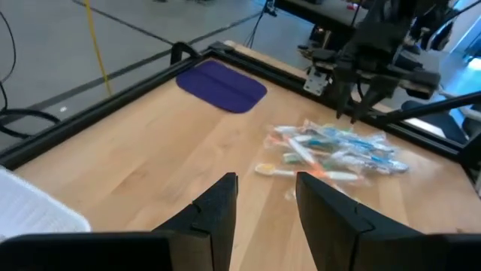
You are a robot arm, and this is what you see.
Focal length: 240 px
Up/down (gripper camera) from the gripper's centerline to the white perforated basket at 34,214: down
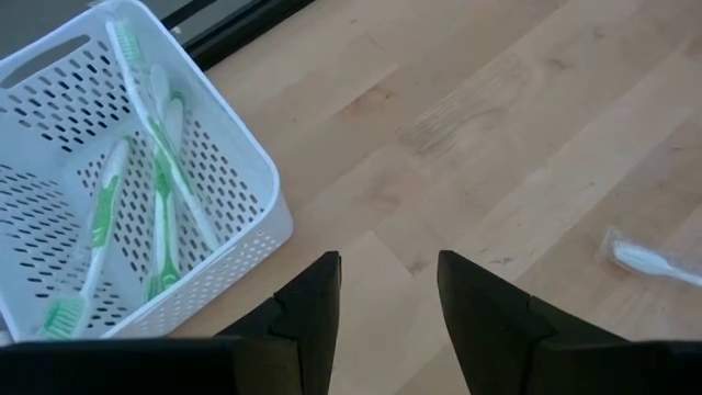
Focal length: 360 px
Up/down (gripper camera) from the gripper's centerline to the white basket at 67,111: up
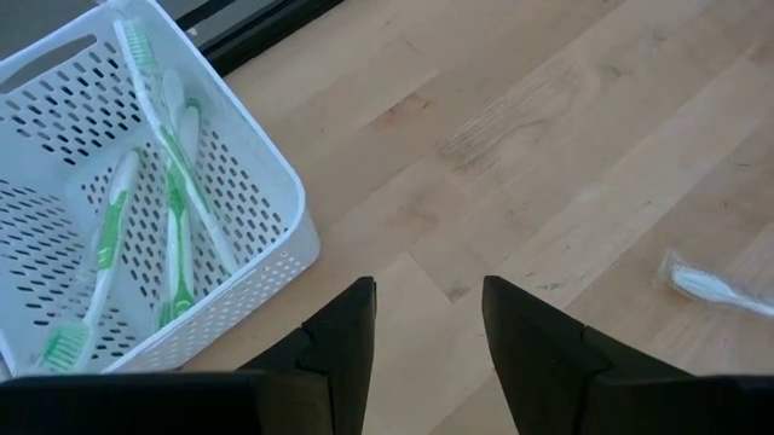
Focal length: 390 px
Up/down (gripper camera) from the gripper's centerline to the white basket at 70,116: up
